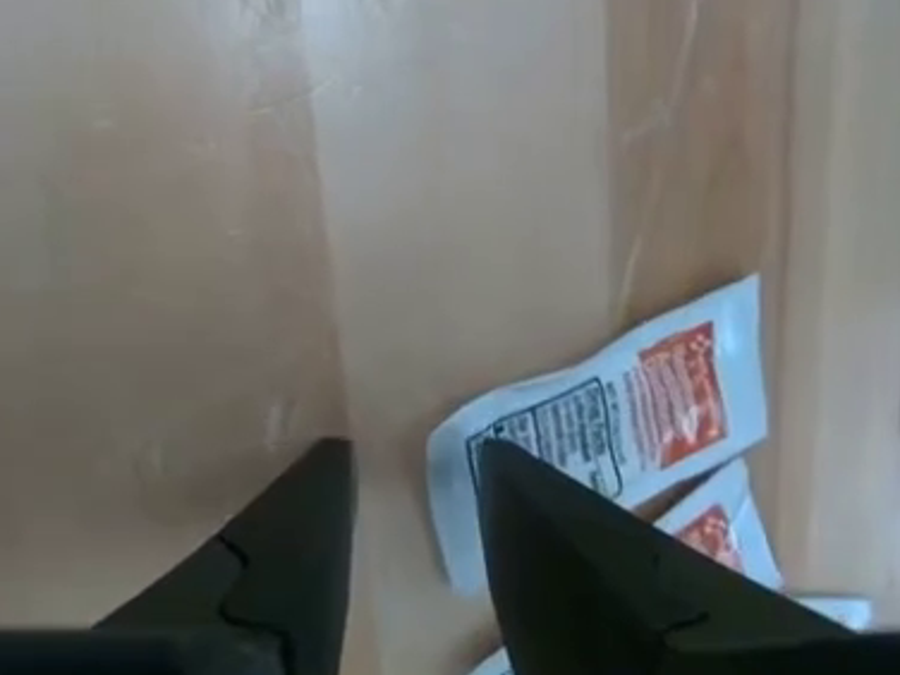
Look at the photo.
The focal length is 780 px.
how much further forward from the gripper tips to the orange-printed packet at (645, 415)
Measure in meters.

~0.015 meters

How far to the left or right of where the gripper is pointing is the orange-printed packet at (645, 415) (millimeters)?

right: 38 millimeters

